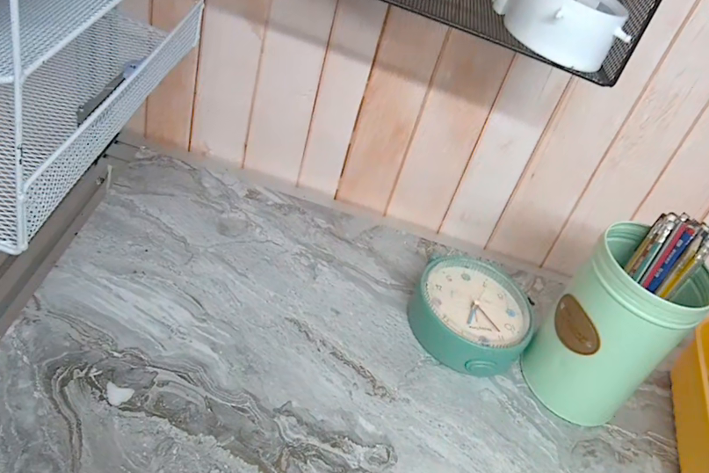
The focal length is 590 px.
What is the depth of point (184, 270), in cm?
55.5
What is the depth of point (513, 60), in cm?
60.3
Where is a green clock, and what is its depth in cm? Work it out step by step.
Position in the image: (468, 309)
Edge pixels: (415, 288), (527, 344)
Span in pixels = √((527 − 415)² + (344 − 288)²) = 125 px
Physical span ≈ 11.5 cm
Distance from the camera = focal length × physical span / span in pixels = 590 × 11.5 / 125 = 54.3 cm
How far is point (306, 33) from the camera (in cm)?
61.4
